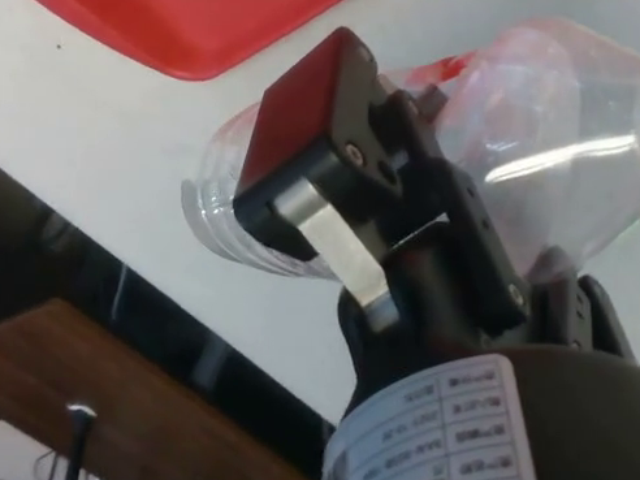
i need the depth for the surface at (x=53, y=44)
51 cm
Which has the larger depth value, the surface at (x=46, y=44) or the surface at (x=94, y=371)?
the surface at (x=94, y=371)
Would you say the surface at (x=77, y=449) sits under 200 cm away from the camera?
yes
